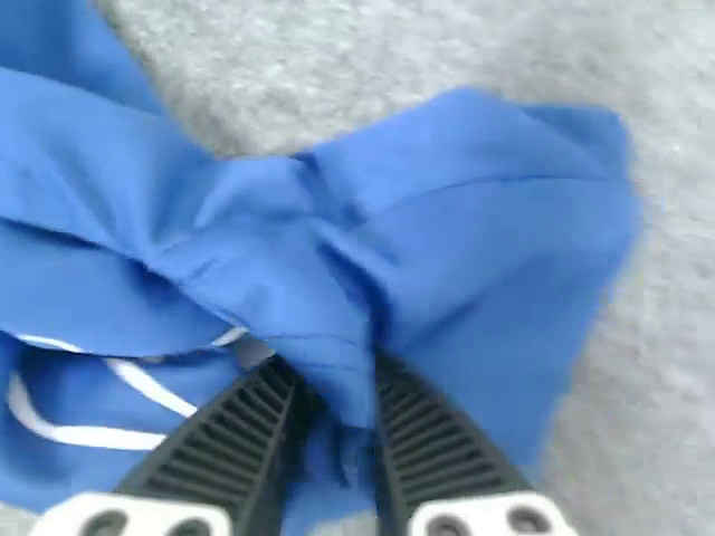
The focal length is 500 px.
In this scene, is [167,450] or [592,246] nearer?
[167,450]

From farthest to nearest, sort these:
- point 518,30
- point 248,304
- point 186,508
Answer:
point 518,30
point 248,304
point 186,508

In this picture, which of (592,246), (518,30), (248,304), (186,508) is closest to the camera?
(186,508)

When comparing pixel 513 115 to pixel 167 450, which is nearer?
pixel 167 450

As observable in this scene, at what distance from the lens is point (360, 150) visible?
0.455 ft

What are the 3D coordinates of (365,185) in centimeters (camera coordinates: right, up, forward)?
(-0.1, 2.3, 13.7)

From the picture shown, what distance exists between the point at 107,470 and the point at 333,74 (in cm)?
12.2

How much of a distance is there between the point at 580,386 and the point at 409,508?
0.271ft

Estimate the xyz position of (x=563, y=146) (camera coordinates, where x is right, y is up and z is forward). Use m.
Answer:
(0.053, 0.033, 0.139)

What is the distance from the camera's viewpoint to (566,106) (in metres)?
0.145

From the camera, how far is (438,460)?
3.54 inches

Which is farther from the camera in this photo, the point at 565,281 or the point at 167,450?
the point at 565,281

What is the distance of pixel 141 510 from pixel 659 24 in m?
0.192

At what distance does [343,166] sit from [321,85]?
0.101ft

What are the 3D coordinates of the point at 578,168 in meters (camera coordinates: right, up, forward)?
(0.058, 0.028, 0.139)

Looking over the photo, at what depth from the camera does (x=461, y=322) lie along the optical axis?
13.4 cm

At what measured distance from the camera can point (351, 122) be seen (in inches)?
5.90

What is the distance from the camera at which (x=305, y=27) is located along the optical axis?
0.503 feet

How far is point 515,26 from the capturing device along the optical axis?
15.8cm

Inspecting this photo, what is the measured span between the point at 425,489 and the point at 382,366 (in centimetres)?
4.0

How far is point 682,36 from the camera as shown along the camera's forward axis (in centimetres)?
16.2

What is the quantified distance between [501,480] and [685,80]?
5.69 inches

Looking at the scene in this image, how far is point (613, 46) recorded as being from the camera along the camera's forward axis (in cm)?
16.0
